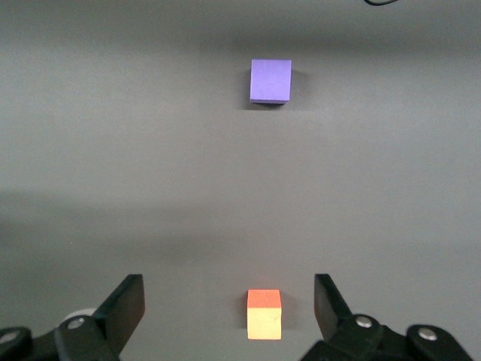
How much jaw opening does the orange cube @ (264,308) require?

Approx. 60 millimeters

What's the minimum gripper opening that fits around the purple cube @ (269,74)?

Approx. 61 millimeters

What's the z-distance of the purple cube @ (269,74) from the camera?

Approx. 451 millimeters

Along the viewing direction, how far away is the orange cube @ (264,308)?

Approx. 514 millimeters

